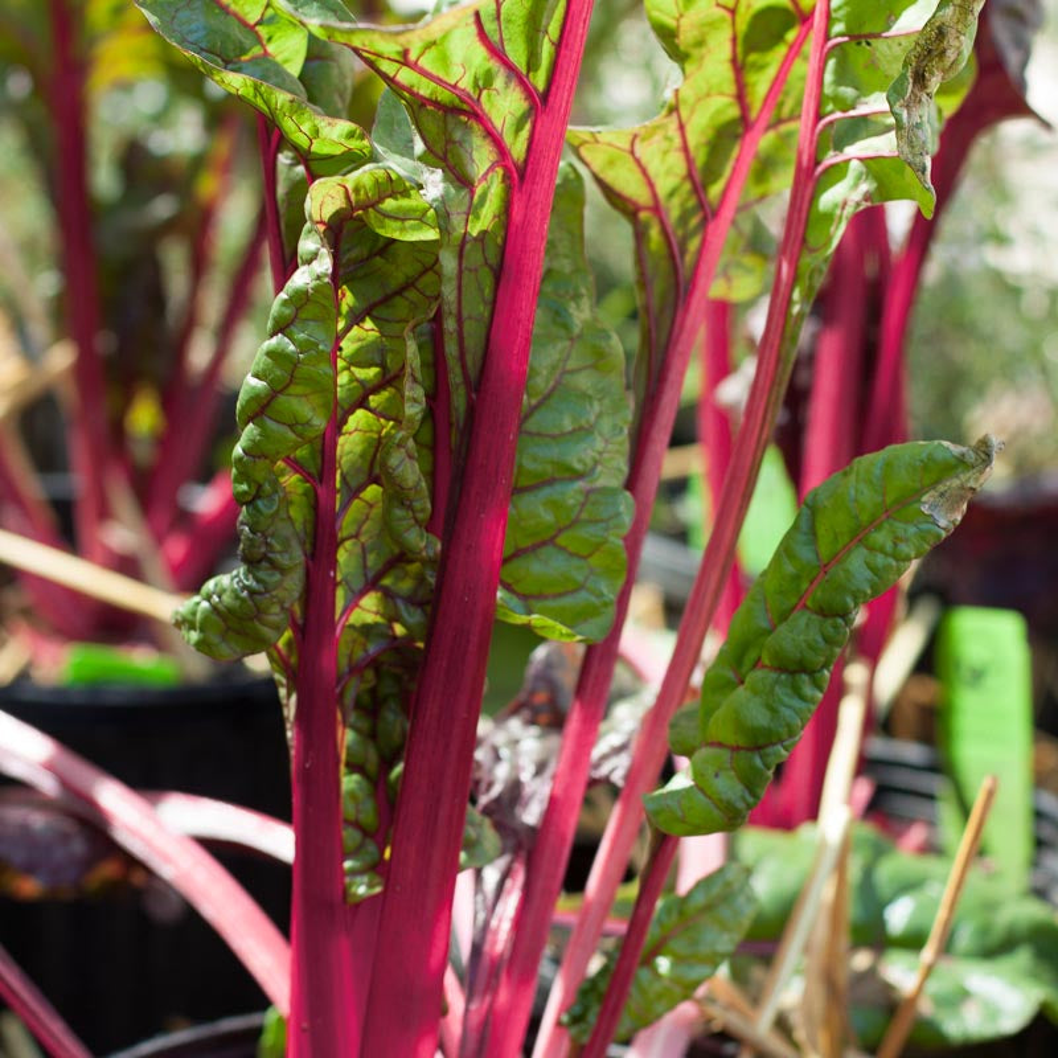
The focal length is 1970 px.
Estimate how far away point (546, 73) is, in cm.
43.9
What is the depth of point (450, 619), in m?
0.465
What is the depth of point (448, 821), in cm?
47.1
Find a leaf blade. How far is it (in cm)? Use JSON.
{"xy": [810, 620], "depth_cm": 44.5}
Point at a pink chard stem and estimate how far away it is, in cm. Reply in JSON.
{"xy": [319, 804], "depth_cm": 48.1}
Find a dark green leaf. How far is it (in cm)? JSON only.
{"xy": [369, 484], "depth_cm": 47.2}
